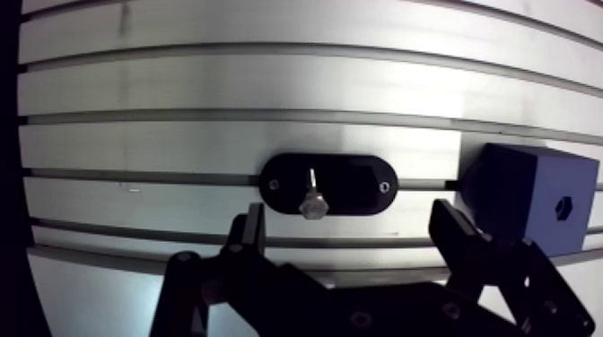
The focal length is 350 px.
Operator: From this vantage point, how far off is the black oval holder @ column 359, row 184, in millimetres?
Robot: 245 mm
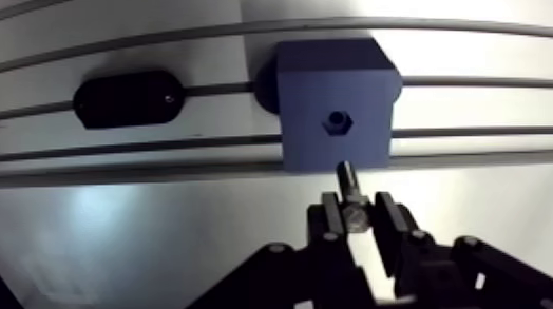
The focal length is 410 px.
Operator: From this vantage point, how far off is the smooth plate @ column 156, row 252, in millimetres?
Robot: 421 mm
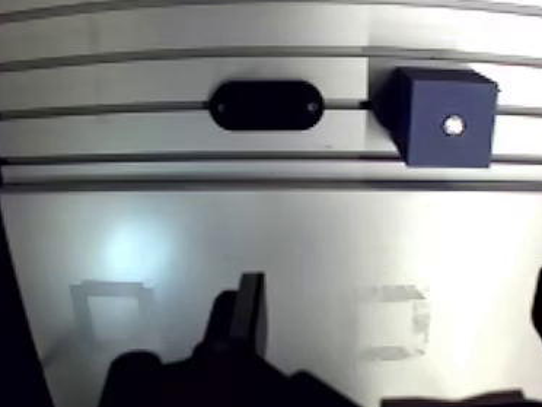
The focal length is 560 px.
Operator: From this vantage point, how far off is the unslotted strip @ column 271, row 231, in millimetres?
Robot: 553 mm
